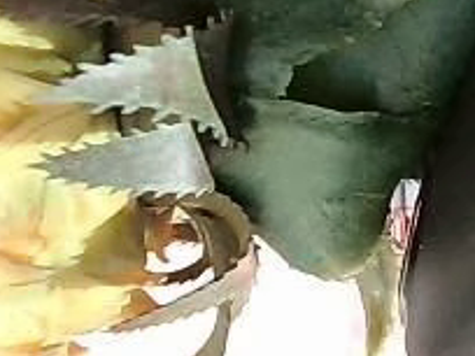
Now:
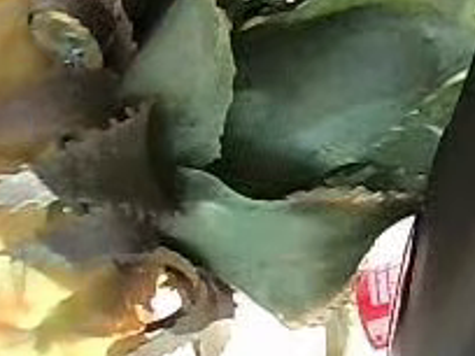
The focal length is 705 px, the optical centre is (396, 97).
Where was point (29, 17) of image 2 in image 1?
moved
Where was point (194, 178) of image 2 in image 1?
moved
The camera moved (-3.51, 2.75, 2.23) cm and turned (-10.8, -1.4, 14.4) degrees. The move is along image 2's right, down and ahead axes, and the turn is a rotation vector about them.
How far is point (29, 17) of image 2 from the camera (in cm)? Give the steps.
Same point in image 1: it moved, so can't triangulate
Estimated depth ≈ 8.7 cm
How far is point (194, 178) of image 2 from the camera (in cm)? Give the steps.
Same point in image 1: it moved, so can't triangulate
Estimated depth ≈ 9.1 cm
